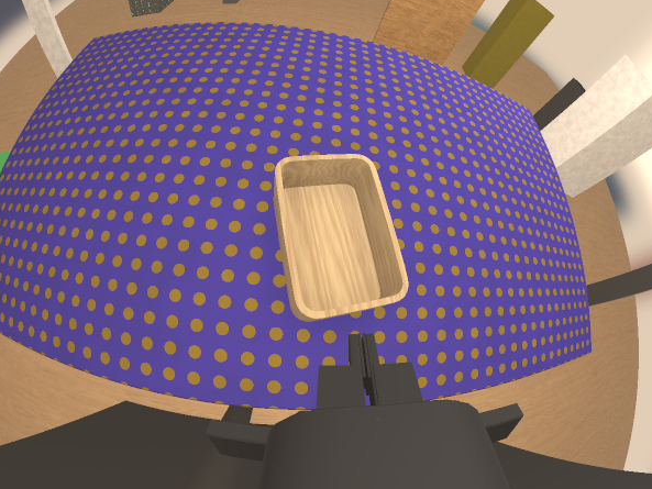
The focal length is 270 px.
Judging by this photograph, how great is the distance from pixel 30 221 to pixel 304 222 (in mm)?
463

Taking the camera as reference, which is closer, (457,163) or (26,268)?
(26,268)

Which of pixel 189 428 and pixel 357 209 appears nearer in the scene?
pixel 357 209

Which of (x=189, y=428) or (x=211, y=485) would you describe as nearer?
(x=211, y=485)

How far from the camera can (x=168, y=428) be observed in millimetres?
684

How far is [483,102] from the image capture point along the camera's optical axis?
0.551 m

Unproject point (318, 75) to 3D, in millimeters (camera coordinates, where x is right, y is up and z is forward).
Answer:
(-16, 321, 445)

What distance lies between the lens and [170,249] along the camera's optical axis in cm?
29.6

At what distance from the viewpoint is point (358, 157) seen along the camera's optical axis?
314 mm

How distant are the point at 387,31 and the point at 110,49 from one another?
177.8cm

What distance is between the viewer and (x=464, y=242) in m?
0.386

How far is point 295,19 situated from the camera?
1.874 m

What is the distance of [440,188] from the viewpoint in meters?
0.410

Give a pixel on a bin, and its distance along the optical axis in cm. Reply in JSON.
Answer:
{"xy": [335, 236], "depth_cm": 34.1}

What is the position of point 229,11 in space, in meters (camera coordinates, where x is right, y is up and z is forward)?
(-0.937, 2.214, 1.789)

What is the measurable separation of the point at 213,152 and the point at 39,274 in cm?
33.3

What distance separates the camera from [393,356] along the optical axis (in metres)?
0.309

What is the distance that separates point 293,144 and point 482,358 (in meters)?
0.425
